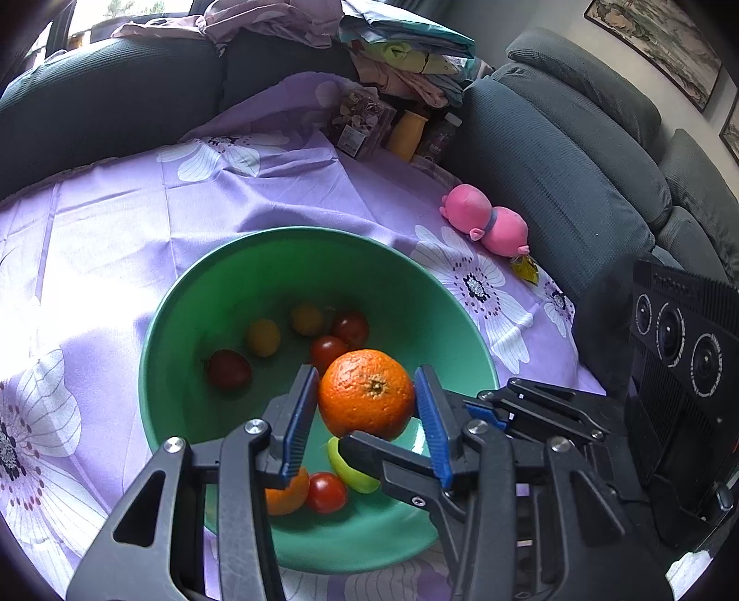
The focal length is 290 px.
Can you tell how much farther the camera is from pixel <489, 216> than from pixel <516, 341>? 4 inches
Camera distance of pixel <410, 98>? 20 inches
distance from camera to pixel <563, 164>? 19 inches
